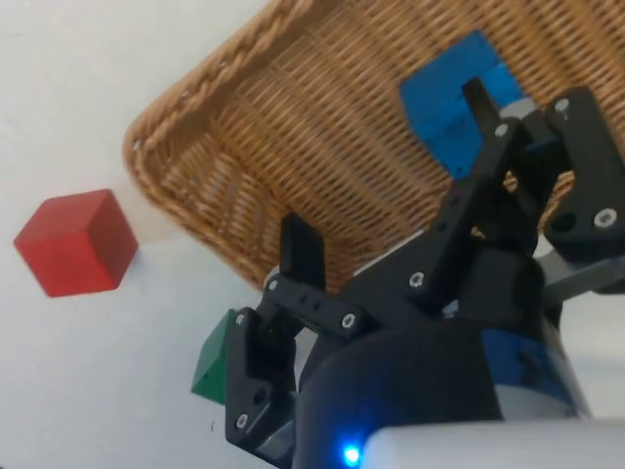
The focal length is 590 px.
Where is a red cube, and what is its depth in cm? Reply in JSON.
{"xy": [76, 243], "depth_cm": 36.5}
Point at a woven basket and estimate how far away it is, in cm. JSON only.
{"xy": [287, 122], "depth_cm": 34.7}
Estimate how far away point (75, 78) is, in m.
0.354
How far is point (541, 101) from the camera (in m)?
0.336
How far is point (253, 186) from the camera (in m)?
0.371
